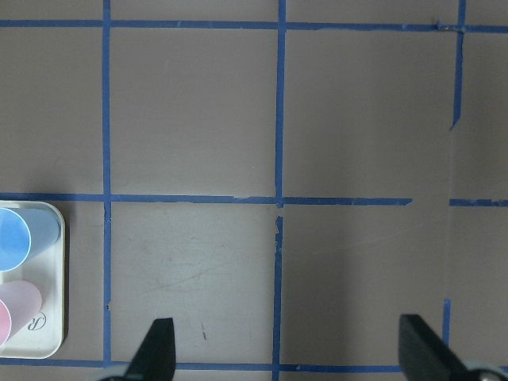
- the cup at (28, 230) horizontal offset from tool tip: left 28cm
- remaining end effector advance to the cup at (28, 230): 27cm
